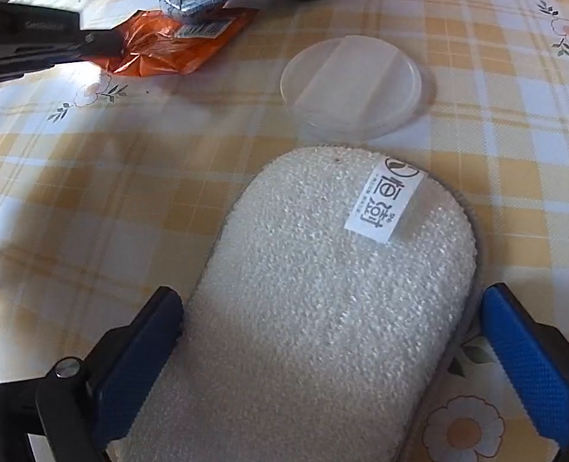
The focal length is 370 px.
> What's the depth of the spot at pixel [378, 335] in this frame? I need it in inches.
Depth: 3.9 inches.
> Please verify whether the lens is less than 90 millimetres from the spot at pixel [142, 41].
Nope.
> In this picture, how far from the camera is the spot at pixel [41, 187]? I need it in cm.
Maybe 17.6 centimetres.
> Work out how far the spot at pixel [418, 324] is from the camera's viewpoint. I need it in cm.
Its depth is about 9.9 centimetres.
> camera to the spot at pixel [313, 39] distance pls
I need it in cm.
Around 18.2 centimetres.
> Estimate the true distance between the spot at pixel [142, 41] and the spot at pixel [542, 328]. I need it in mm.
I'd say 252 millimetres.
